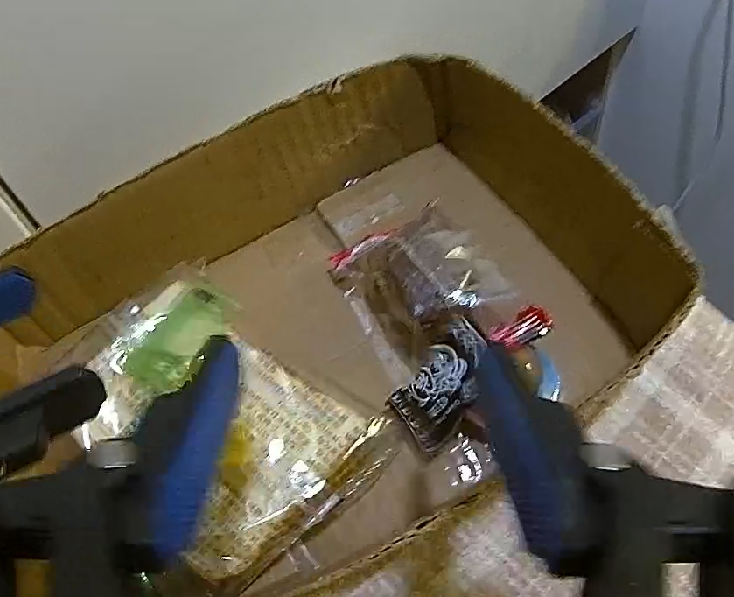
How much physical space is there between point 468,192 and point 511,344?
0.096 m

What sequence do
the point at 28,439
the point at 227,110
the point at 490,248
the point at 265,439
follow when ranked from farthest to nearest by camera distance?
the point at 227,110
the point at 490,248
the point at 265,439
the point at 28,439

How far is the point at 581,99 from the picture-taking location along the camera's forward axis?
24.45 inches

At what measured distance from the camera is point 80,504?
67mm

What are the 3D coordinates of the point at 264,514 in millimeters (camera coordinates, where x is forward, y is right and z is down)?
(161, -32, 70)

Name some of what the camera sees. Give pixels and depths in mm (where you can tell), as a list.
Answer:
- black-and-white packet [438,389]: 190 mm
- brown cardboard box [534,126]: 209 mm
- red-ended clear snack pack [412,266]
- light green packet [176,340]: 186 mm

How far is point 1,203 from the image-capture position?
202 mm

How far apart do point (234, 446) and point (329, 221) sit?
0.125m

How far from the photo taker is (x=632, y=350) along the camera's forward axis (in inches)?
8.23

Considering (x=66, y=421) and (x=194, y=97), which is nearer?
(x=66, y=421)

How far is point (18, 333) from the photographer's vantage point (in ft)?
0.728

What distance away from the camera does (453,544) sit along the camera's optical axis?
7.31 inches

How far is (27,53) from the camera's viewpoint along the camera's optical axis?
0.171m

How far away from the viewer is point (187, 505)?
3.21 inches

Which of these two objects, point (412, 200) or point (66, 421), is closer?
point (66, 421)

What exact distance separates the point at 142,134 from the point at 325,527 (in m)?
0.197

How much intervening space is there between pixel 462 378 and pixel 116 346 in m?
0.128

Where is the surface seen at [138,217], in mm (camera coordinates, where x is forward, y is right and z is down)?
(221, -101, -33)
